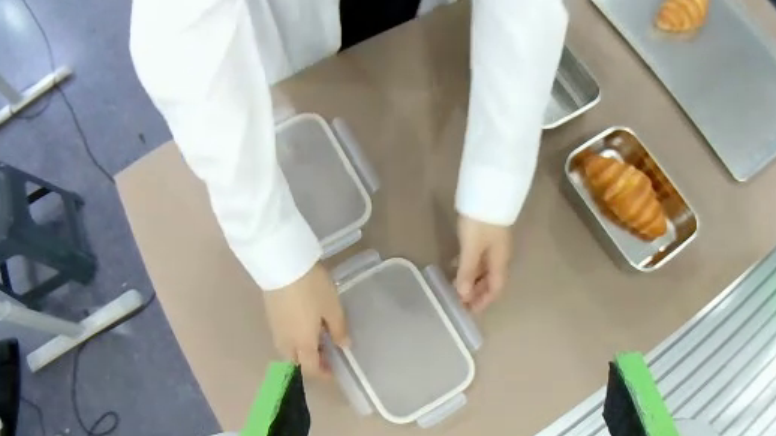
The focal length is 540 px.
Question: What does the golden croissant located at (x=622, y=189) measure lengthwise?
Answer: about 15 centimeters

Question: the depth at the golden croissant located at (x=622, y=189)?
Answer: about 70 centimeters

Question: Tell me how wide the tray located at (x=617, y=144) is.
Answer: about 19 centimeters

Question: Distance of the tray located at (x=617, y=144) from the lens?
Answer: about 73 centimeters

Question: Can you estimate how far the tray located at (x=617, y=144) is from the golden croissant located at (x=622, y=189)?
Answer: about 7 centimeters

